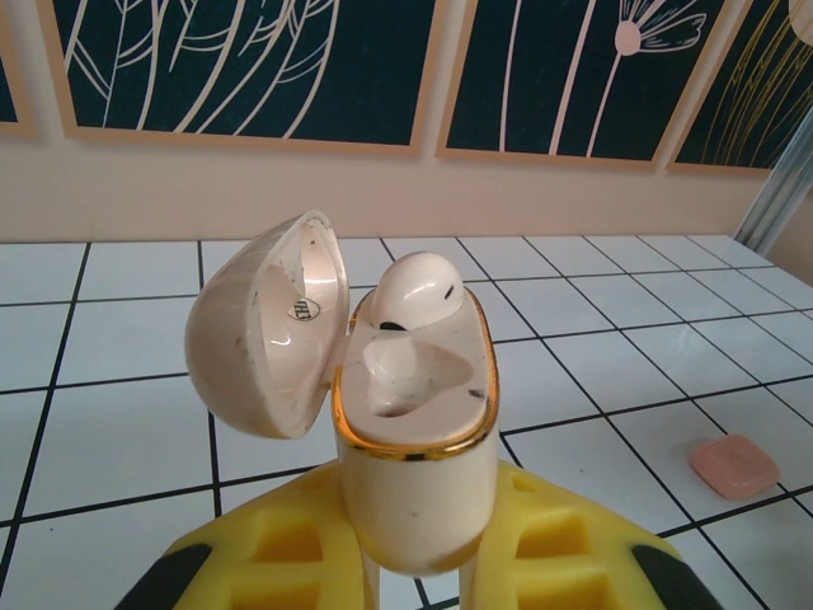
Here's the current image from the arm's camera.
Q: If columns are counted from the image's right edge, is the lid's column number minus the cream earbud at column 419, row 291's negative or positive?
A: positive
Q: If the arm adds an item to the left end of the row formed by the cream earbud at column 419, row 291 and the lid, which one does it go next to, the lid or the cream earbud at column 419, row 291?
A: the lid
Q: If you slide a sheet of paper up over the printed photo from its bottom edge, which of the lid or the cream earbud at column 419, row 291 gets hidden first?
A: the lid
